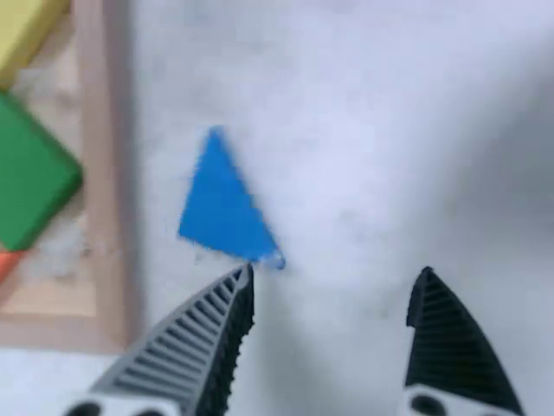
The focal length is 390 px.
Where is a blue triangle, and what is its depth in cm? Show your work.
Pixel: (221, 204)
Endpoints: (178, 231), (251, 196)
Size in the image = √((251 − 178)² + (231 − 196)²) = 81 px
Physical size ≈ 2.6 cm
Depth = focal length × physical size / size in the image = 390 × 2.6 / 81 = 12.5 cm
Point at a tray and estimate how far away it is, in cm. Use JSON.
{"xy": [108, 173], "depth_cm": 11.9}
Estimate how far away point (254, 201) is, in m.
0.119
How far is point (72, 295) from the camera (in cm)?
13.5
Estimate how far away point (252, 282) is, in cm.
11.8
